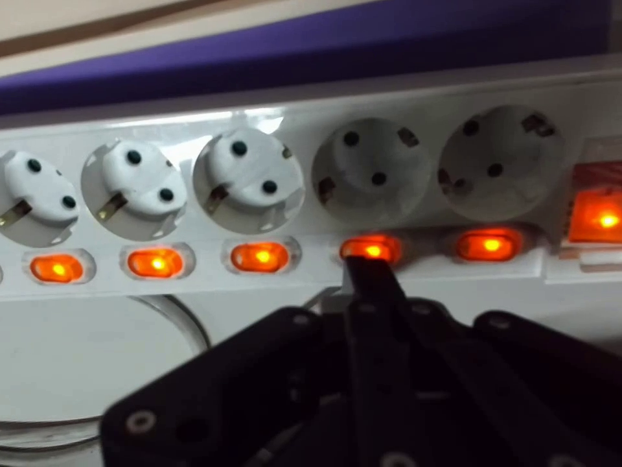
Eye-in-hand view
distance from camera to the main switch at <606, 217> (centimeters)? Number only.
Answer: 16.8
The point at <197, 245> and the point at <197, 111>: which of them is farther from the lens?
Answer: point at <197, 245>
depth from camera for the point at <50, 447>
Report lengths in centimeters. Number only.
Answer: 28.8
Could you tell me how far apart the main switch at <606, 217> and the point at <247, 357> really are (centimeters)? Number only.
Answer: 13.5
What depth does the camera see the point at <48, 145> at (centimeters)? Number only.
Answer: 16.0
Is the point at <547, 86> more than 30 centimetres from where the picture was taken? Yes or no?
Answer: No
